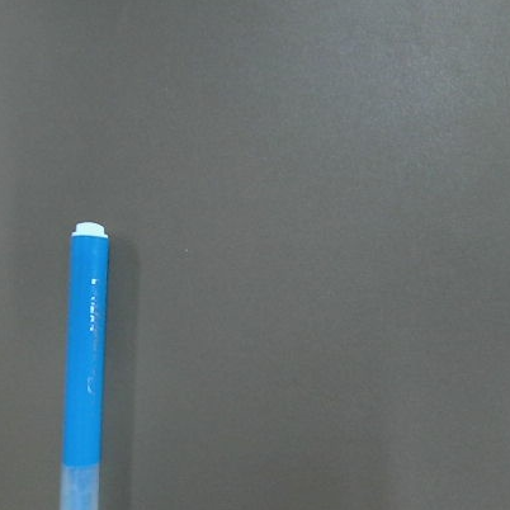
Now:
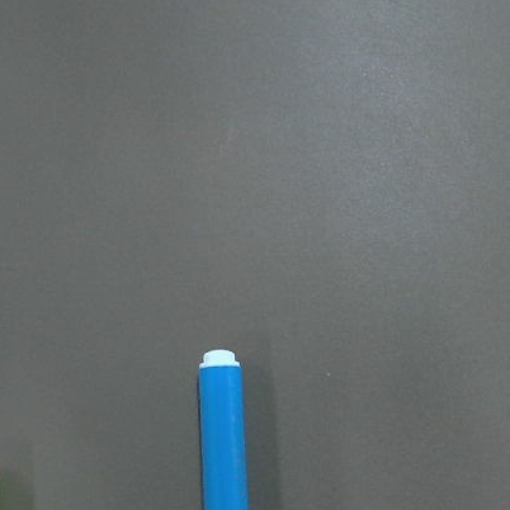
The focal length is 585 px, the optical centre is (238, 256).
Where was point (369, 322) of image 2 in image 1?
[230, 206]
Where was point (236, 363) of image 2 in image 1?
[104, 235]
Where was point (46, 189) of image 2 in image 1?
out of view
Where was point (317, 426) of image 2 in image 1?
[174, 294]
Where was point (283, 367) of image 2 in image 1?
[150, 241]
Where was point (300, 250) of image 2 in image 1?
[175, 137]
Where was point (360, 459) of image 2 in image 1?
[207, 324]
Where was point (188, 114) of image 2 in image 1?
[86, 2]
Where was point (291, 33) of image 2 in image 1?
out of view
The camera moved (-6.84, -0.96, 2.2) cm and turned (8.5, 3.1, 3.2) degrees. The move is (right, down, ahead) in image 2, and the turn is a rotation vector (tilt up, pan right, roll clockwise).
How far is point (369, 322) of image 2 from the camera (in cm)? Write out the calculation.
Same point in image 1: (230, 206)
Lens distortion: small
With the camera's turn undone = (230, 206) rotated by (-8.5, -3.1, -3.2) degrees = (198, 294)
Parallax in x = 198 - 369 = -171 px
Pixels from centre = 198 - 238 = -40 px
Depth = (focal length * move right - pixels from centre * move ahead) / parallax = (585 * (-6.84) - (-40) * 2.2) / (-171) = (-4001.4 - (-88)) / (-171) = -3913.4 / (-171) = 22.9 cm
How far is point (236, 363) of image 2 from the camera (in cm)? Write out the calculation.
Same point in image 1: (104, 235)
Lens distortion: small
With the camera's turn undone = (104, 235) rotated by (-8.5, -3.1, -3.2) degrees = (71, 331)
Parallax in x = 71 - 236 = -165 px
Pixels from centre = 71 - 238 = -167 px
Depth = (focal length * move right - pixels from centre * move ahead) / parallax = (585 * (-6.84) - (-167) * 2.2) / (-165) = (-4001.4 - (-367.4)) / (-165) = -3634 / (-165) = 22.0 cm
